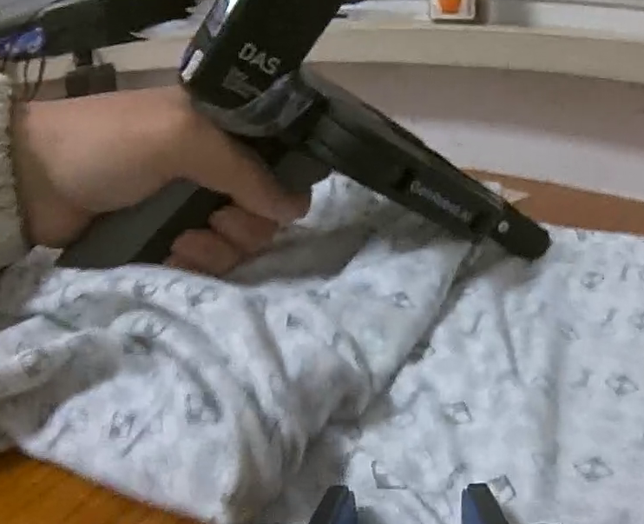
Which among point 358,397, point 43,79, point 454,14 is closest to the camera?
point 358,397

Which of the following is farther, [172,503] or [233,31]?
[233,31]

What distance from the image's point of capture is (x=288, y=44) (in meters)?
0.229

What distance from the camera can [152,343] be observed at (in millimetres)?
201

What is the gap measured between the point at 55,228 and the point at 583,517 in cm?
23.2

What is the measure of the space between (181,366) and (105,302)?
0.152ft

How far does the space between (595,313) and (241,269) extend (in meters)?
0.149

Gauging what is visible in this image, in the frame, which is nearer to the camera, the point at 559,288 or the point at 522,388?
the point at 522,388

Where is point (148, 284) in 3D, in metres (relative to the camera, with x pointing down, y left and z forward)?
(0.007, 0.059, 0.220)

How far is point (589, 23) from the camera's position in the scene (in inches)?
18.06

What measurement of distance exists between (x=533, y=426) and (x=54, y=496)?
151mm

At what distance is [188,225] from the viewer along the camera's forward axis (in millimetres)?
271

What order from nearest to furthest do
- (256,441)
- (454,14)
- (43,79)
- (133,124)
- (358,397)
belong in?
(256,441)
(358,397)
(133,124)
(454,14)
(43,79)

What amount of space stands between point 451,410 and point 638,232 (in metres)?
0.214

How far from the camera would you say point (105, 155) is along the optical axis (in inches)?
9.81

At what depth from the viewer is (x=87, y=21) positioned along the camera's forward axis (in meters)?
0.625

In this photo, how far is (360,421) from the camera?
0.655 ft

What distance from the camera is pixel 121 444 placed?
18.4 cm

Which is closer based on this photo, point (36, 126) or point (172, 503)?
point (172, 503)

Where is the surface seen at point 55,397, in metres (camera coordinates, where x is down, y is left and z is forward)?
(0.042, 0.089, 0.202)

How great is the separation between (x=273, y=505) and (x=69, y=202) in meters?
0.160

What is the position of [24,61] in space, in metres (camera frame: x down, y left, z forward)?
(-0.254, 0.370, 0.729)

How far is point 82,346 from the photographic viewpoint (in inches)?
7.99
